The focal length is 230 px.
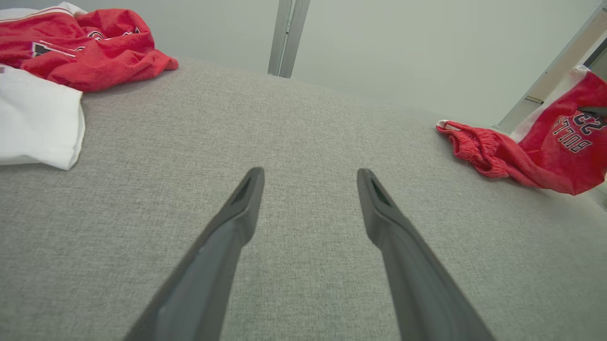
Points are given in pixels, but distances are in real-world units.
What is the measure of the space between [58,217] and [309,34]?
0.68 metres

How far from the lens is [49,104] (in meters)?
0.18

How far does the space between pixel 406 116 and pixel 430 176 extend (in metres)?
0.17

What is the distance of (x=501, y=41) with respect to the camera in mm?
754

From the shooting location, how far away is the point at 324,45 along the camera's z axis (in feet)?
2.25

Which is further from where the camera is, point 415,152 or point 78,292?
point 415,152

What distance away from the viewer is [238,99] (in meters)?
0.29

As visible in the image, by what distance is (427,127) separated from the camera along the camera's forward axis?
1.276 ft

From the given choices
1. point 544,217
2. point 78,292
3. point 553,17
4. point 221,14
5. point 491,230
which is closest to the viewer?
point 78,292

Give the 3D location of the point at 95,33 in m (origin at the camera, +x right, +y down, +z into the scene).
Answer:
(-0.273, -0.168, 0.285)

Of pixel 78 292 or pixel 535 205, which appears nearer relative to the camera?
pixel 78 292

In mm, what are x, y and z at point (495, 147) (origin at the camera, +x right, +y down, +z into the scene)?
(264, -20, 311)

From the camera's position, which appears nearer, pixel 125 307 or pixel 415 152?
pixel 125 307

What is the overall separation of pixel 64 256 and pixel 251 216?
0.436 feet

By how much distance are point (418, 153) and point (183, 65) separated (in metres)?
0.36

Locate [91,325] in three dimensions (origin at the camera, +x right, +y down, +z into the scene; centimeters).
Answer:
(-11.0, 8.5, 11.0)

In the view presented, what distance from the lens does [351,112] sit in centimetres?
34.8

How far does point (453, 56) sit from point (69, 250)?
99.7cm

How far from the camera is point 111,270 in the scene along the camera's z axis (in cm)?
12.8

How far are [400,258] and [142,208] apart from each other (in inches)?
6.60

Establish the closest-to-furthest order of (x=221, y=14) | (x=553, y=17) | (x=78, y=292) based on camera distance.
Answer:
(x=78, y=292) < (x=221, y=14) < (x=553, y=17)

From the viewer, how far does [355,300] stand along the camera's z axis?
0.15 metres

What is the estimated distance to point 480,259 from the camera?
206 millimetres
